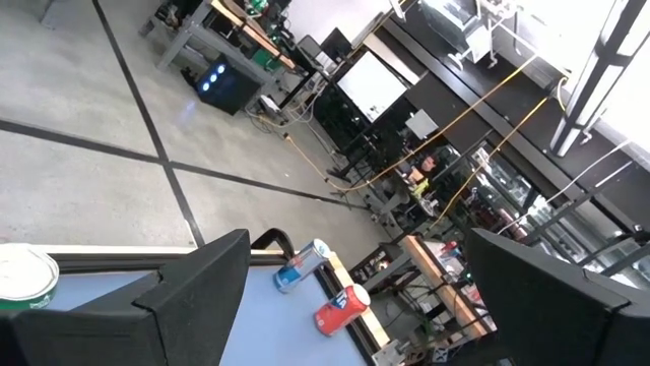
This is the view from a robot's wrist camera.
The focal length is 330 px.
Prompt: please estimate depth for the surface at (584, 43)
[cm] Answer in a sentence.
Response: The range from the camera to the surface at (584, 43) is 325.5 cm.

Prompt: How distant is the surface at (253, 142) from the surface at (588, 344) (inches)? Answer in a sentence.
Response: In the real scene, the surface at (588, 344) and the surface at (253, 142) are separated by 148.5 in, point to point.

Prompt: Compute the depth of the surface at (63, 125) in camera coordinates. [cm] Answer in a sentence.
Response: From where the picture was taken, the surface at (63, 125) is about 176.1 cm away.

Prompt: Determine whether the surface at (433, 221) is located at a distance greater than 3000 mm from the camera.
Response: Yes.

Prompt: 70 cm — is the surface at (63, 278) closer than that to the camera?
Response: Yes.

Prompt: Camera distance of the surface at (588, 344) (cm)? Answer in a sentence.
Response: Along the camera's viewing axis, the surface at (588, 344) is 6.3 cm out.

